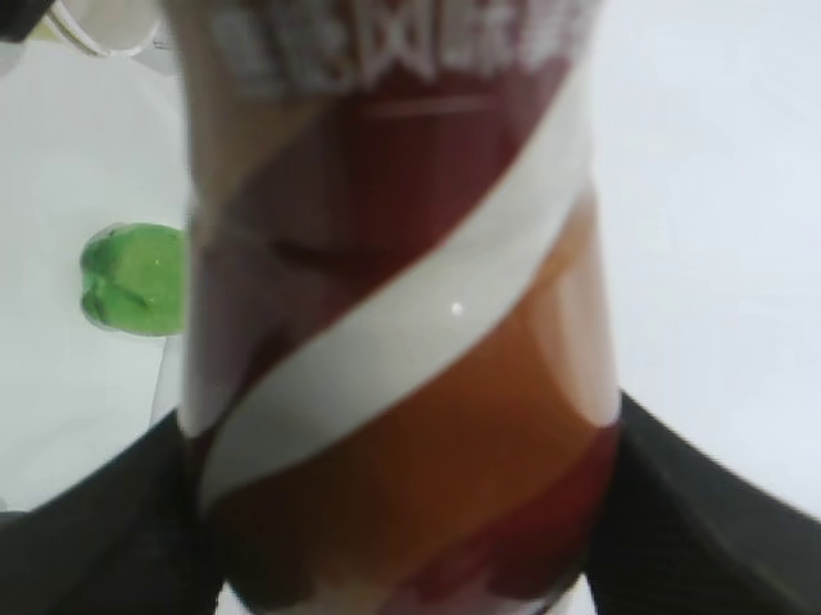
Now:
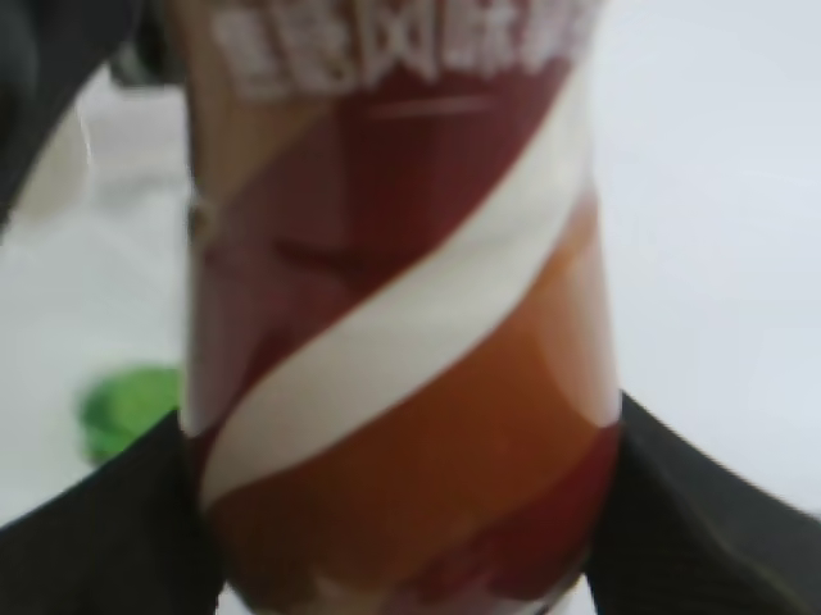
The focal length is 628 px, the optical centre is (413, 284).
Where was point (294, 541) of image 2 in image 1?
moved
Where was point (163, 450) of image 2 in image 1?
on the gripper
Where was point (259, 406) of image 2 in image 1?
moved
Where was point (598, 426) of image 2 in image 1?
on the gripper
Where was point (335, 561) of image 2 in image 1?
moved
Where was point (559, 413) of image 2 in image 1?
on the gripper
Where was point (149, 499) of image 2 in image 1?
on the gripper
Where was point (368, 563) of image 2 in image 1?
moved
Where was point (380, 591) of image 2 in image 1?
moved
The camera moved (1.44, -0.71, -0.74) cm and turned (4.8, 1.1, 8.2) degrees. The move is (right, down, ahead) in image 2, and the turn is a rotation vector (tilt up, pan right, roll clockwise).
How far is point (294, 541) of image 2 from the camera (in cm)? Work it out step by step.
In image 1: it moved, so can't triangulate
Depth by eye ≈ 7.6 cm
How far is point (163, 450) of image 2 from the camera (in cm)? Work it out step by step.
In image 1: it moves with the camera, so can't triangulate
Depth by eye ≈ 8.9 cm
